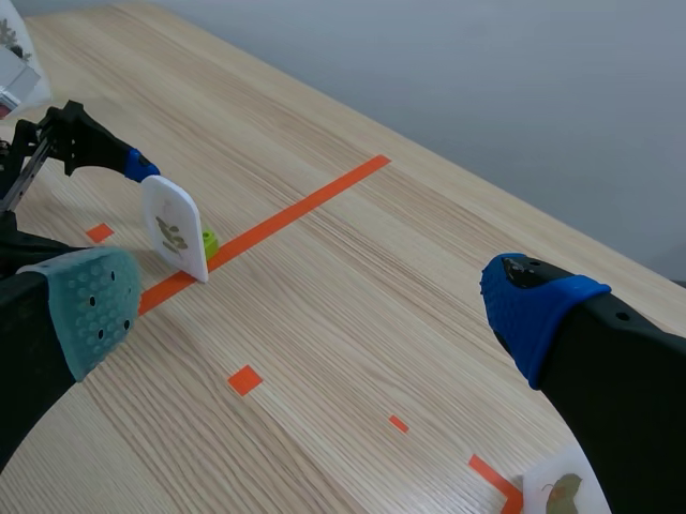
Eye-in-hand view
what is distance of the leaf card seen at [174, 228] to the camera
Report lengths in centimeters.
around 34.6 centimeters
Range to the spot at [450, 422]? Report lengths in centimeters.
around 31.9 centimeters
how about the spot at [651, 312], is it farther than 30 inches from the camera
no
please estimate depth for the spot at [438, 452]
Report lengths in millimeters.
around 303 millimeters
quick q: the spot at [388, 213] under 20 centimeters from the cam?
no
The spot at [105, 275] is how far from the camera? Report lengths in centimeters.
around 9.8 centimeters
